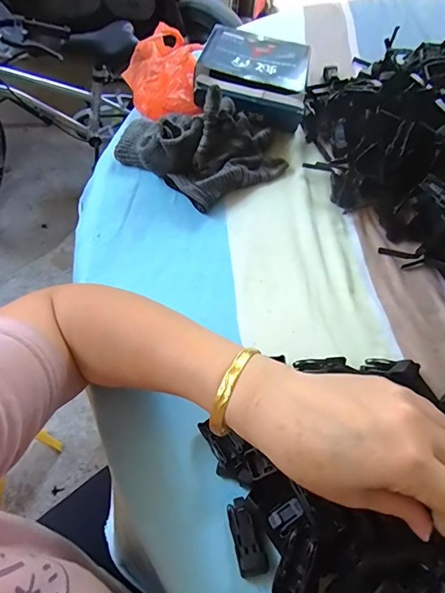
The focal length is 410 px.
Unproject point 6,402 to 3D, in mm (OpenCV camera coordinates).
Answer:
(-127, 62, 242)

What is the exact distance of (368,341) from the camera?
14.87 inches

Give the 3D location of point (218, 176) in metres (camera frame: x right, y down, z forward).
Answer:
(-0.004, -0.133, 0.454)

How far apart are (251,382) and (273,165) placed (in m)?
0.339

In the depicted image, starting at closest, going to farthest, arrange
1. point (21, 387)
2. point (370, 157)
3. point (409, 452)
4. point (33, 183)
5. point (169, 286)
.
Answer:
point (409, 452) → point (21, 387) → point (169, 286) → point (370, 157) → point (33, 183)

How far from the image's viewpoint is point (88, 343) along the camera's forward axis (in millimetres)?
291

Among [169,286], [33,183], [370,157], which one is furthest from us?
[33,183]

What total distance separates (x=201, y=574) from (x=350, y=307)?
256mm

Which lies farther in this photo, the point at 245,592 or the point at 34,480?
the point at 34,480

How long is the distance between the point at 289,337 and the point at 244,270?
0.084 m

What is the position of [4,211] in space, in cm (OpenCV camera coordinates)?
(-88.6, -34.6, 166.3)

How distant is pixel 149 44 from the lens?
56.8 centimetres

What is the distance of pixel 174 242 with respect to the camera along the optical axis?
17.27 inches

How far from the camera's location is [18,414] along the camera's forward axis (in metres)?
0.247

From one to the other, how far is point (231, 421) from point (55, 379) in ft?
0.423

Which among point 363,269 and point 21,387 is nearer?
point 21,387

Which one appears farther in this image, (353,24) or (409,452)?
(353,24)

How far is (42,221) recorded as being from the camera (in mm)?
1698

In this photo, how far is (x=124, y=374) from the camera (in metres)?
0.288

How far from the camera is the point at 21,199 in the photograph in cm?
171.4

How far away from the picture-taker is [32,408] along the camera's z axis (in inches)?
10.19

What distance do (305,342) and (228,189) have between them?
8.29 inches
